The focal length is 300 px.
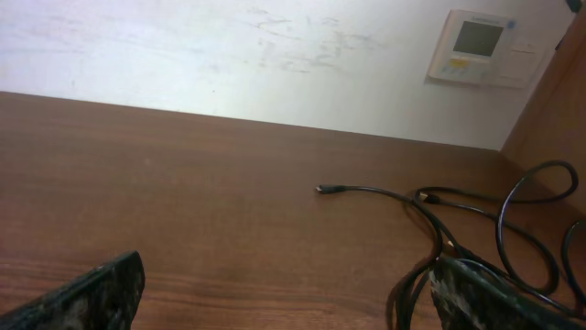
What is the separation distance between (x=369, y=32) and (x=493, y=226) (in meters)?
0.383

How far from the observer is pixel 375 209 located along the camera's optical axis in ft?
1.373

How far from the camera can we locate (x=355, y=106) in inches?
24.27

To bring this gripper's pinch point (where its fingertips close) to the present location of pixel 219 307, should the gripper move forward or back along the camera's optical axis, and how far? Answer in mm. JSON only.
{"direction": "forward", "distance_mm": 164}

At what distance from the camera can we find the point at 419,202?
17.85 inches

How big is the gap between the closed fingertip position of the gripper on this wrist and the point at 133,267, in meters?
0.047

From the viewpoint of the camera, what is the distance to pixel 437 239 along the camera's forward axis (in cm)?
38.3

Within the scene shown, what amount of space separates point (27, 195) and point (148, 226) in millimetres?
151

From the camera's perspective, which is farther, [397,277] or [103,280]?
[397,277]

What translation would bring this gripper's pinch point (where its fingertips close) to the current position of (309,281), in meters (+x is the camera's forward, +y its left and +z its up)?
(0.202, -0.018, -0.083)

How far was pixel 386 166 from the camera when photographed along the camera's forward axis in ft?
1.762

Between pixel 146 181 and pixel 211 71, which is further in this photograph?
pixel 211 71

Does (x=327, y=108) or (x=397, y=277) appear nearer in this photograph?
(x=397, y=277)

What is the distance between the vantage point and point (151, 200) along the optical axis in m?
0.364

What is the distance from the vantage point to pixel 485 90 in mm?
610

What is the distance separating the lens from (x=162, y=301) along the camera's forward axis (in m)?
0.255

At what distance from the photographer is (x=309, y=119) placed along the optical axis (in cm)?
62.7

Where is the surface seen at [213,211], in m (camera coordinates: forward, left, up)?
(0.365, 0.094, -0.058)

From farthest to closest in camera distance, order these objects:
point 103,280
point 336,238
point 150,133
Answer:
point 150,133 > point 336,238 > point 103,280

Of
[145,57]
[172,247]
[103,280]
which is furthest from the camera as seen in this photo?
[145,57]

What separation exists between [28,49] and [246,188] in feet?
1.607

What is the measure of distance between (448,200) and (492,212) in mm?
67

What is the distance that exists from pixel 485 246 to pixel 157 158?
475 mm

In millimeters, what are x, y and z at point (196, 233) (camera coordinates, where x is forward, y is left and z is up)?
(329, 105, -77)

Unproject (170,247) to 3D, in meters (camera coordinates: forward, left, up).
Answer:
(0.306, 0.124, -0.087)

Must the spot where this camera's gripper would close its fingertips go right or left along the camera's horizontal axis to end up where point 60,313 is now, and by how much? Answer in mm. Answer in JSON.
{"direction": "left", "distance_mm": 47}

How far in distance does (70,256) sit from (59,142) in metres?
0.247
